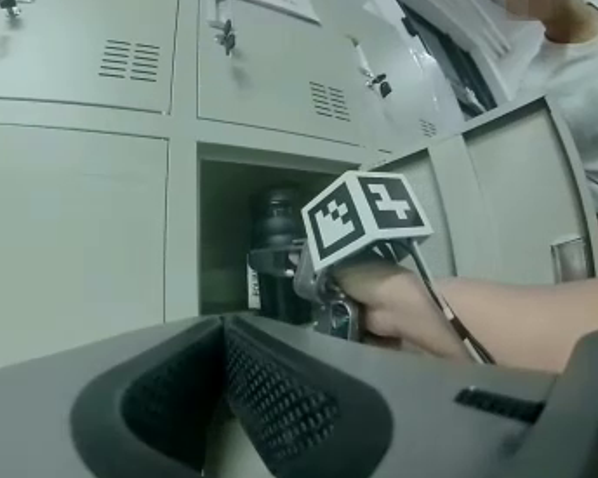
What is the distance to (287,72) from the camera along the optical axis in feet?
1.159

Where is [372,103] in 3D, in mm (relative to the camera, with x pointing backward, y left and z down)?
(-460, -149, -245)

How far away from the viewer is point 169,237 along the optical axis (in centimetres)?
22.8

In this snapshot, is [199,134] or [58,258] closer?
[58,258]

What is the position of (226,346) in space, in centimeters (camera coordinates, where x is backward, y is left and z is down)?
(-10.7, 2.8, 4.6)

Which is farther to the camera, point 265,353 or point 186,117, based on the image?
point 186,117

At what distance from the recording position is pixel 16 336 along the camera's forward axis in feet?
0.456

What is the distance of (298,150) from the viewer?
0.335m

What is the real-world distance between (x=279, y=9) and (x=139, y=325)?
54.5 centimetres

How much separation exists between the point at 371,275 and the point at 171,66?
0.324 m

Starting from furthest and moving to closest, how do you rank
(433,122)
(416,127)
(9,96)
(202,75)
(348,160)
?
(433,122)
(416,127)
(348,160)
(202,75)
(9,96)

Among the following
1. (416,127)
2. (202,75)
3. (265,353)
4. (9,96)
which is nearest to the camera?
(265,353)

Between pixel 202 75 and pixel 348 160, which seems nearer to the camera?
pixel 202 75

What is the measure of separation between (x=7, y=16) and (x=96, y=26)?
0.435 ft

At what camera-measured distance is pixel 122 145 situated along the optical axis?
0.208 m

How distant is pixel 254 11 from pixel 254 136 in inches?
10.47

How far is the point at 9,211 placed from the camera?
0.141 m

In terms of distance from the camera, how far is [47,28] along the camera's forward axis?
15.5 cm

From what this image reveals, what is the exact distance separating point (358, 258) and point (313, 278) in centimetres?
4.7

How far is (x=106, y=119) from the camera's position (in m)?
0.200

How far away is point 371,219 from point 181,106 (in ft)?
0.761

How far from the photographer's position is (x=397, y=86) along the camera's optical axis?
0.536 meters

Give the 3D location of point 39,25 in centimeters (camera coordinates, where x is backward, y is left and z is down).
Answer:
(-14.7, 30.2, -25.6)
